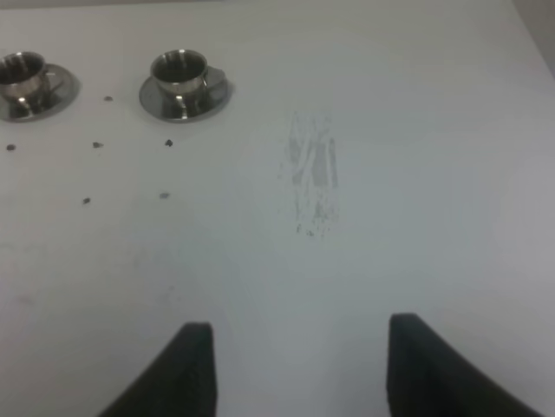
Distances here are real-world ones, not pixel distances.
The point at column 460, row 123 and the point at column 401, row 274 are 18 cm apart.
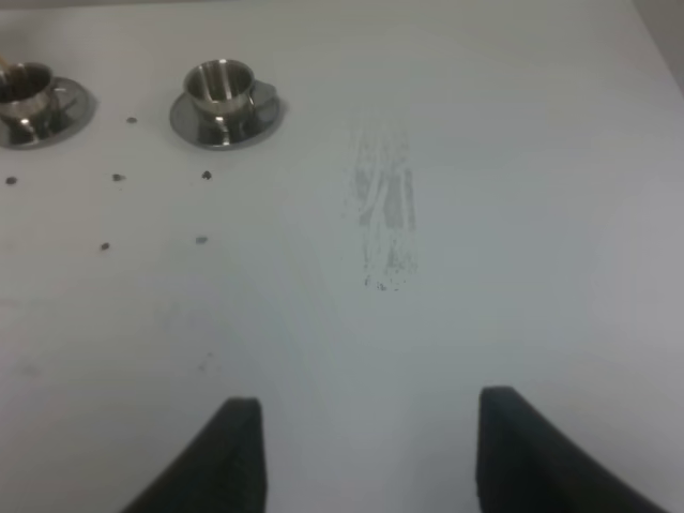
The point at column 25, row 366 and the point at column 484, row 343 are 29 cm apart.
